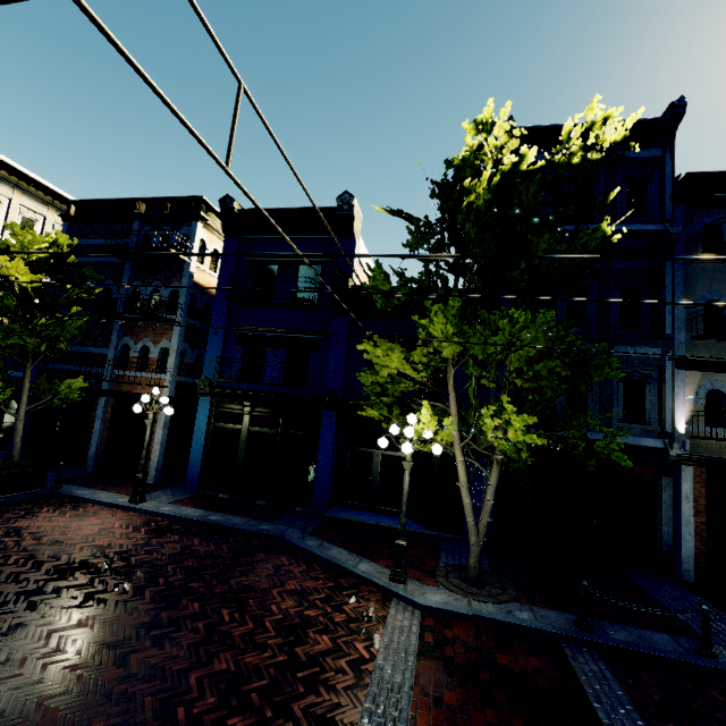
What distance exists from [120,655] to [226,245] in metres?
13.3

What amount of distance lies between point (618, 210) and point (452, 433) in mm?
10097

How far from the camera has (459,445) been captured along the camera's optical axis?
874 cm

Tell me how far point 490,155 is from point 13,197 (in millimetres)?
22201

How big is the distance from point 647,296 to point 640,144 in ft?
16.9

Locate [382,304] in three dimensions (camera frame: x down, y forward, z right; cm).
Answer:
(-151, 940, 51)

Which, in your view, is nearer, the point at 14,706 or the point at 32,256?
the point at 14,706

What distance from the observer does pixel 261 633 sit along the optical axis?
6.02 meters

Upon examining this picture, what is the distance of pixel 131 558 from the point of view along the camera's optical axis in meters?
8.13

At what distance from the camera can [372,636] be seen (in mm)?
6242

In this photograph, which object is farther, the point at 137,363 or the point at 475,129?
the point at 137,363

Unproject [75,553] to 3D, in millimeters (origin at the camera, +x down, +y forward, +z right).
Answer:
(4253, 8125, -6437)

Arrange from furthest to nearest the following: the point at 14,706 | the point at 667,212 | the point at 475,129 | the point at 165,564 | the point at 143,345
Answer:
the point at 143,345
the point at 667,212
the point at 475,129
the point at 165,564
the point at 14,706

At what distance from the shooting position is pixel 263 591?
7336 millimetres

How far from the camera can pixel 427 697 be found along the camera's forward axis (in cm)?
502

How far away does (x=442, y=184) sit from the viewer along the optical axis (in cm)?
989

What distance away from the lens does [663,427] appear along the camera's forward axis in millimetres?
10859

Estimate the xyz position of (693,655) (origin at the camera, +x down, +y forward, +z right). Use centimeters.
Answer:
(520, 646, 588)

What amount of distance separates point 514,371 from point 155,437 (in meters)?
13.5

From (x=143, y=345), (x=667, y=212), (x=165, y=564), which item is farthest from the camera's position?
(x=143, y=345)

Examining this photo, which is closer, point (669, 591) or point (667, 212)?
point (669, 591)

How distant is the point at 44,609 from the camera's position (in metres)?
6.05

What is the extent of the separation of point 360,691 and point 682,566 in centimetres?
1028
